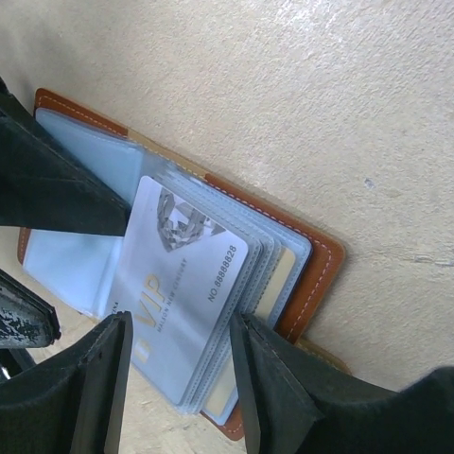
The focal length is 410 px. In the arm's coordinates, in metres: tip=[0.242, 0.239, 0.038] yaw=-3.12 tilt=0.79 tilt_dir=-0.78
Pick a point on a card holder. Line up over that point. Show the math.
Card holder: pixel (320, 269)
Spot straight below the gripper: (197, 295)
Gap right in the picture ≈ 0.041 m
Gap up in the picture ≈ 0.016 m
Picture right, in the arm's axes = (cos(yaw), sin(yaw)) = (cos(-3.12), sin(-3.12)) = (-1.000, -0.022)
Picture up, in the arm's axes = (-sin(yaw), cos(yaw)) = (0.022, -1.000)
Move = gap right × picture right + gap up × picture up = 0.041 × (-1.000, -0.022) + 0.016 × (0.022, -1.000) = (-0.041, -0.017) m
Target = tip + move = (0.242, 0.239) + (-0.041, -0.017) = (0.201, 0.222) m
Distance to move = √((-0.041)² + (-0.017)²) = 0.044 m
Lined up before moving (within 0.02 m)? 0.044 ≥ 0.02, so no
